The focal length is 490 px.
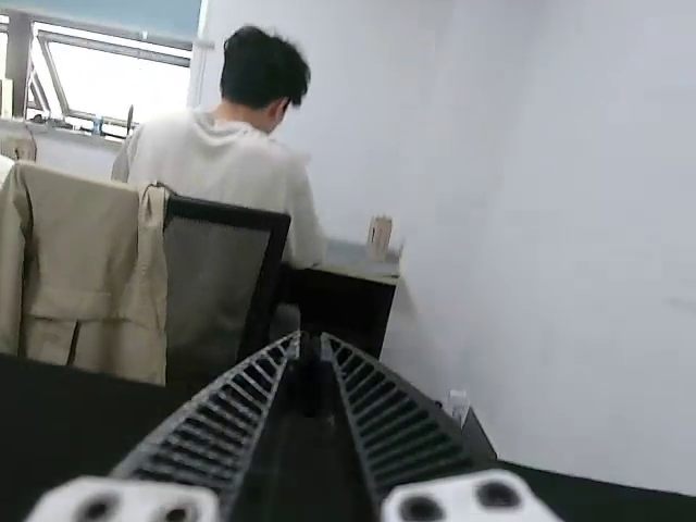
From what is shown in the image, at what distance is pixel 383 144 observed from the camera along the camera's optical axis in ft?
7.367

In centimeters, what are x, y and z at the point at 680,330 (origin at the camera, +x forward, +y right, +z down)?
(79.4, 54.3, 12.3)

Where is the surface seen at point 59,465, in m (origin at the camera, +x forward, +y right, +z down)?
(0.458, -0.261, 0.197)

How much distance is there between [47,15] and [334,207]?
4.968 ft

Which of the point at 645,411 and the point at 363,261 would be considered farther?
the point at 363,261

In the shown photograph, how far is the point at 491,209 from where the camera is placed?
157.5 cm

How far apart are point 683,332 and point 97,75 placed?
2.374 metres

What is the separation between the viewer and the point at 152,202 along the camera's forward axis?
2.970 feet

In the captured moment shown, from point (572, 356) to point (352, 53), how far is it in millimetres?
1635

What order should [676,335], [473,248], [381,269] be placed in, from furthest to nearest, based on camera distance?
[381,269] → [473,248] → [676,335]

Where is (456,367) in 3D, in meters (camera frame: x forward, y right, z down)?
(1.635, 0.379, 0.376)

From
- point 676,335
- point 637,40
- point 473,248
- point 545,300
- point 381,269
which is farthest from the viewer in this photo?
point 381,269

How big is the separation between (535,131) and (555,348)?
621 mm

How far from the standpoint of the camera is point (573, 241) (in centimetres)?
112.4

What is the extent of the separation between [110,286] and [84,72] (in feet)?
5.645

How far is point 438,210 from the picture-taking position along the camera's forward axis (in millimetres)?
2000

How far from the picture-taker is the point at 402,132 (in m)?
2.245

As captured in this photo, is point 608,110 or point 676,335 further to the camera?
point 608,110

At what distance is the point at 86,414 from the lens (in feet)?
1.771

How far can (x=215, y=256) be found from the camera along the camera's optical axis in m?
1.014

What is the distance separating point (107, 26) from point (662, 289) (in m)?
2.342

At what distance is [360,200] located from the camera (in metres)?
2.294

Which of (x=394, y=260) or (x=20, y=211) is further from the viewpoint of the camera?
(x=394, y=260)
